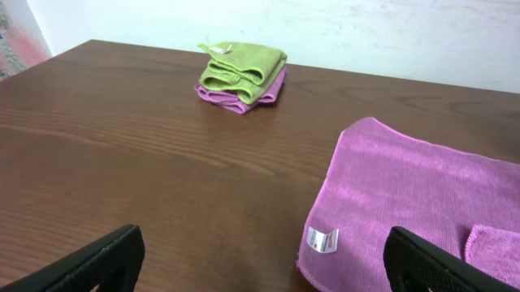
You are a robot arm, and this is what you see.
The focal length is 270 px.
1. Say whether the cloth at (426,187) is less than 70 cm from the pincer tips.
[A] No
[B] Yes
B
2. Tell me the sideways offset of the small white tag at (322,242) relative to the end effector.
[A] 6 cm left
[B] 6 cm right
B
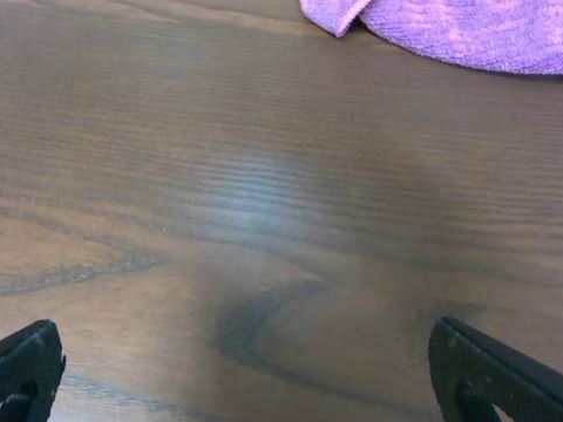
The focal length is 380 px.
3. Say whether the cloth at (528,36) is less than 42 cm from the pincer tips.
[A] No
[B] Yes
B
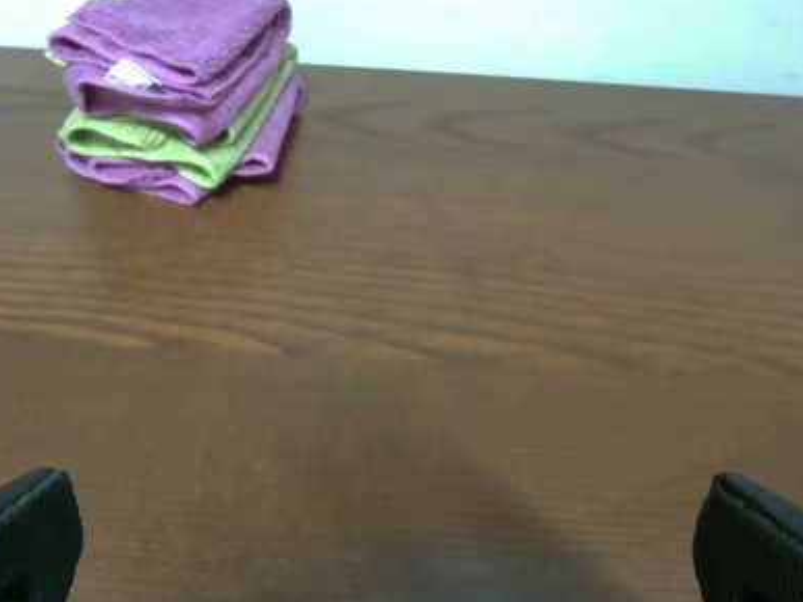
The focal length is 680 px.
4. Say whether the cloth at (98,135) is less than 80 cm from the pincer tips.
[A] No
[B] Yes
B
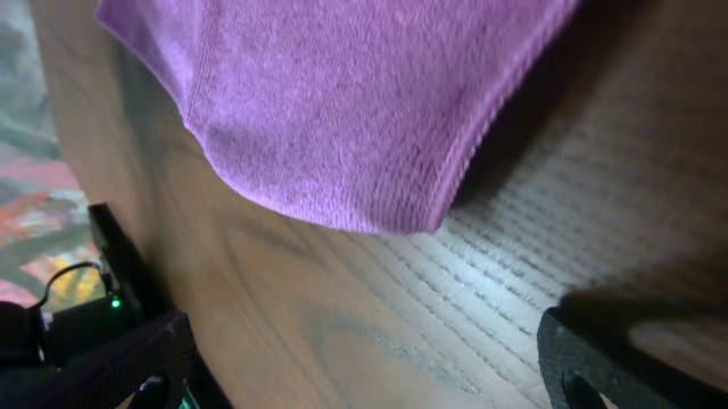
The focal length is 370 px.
5. Say whether the cloth at (339,94) is less than 4.6 cm from the pincer tips.
[A] Yes
[B] No
B
